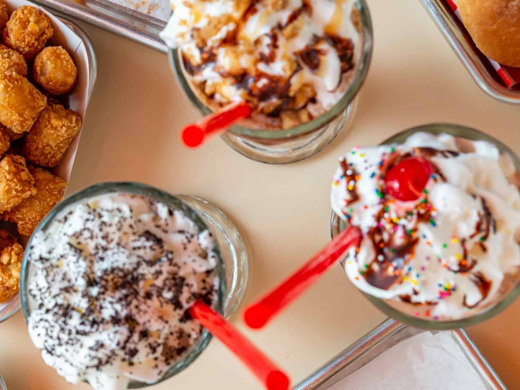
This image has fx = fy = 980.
depth check: point (440, 294) beyond point (136, 146)?
no
Compare the depth of point (71, 58) and the whipped cream topping at (436, 227); which is closer to the camera? Answer in a sentence.
The whipped cream topping at (436, 227) is closer to the camera.
Could you estimate how far the red plastic straw at (300, 279) is from the camera? Tell me briefly.
40 cm, roughly.
How far off is point (498, 272) from whoever took this picture? Tell me briefly.
Depth: 42 cm.
Work out how far the red plastic straw at (300, 279) is from the whipped cream topping at (436, 227). Answer in a sentence.
The distance is about 6 cm.
How far is point (71, 58) from point (498, 272)? Tell me briefly.
Approximately 25 cm.
